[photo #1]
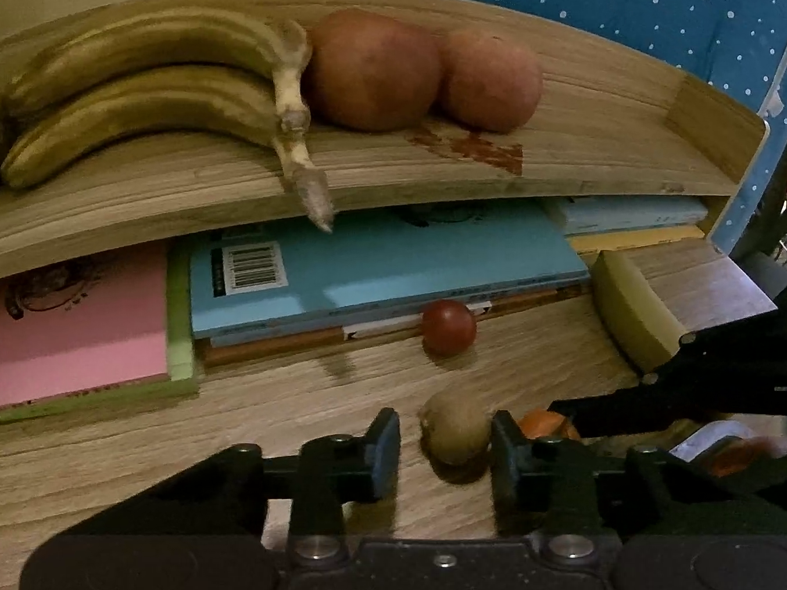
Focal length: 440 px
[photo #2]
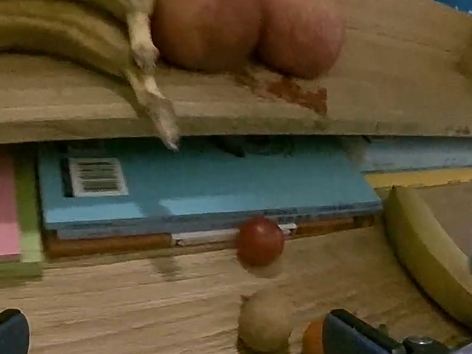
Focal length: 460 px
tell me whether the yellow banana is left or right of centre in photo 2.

right

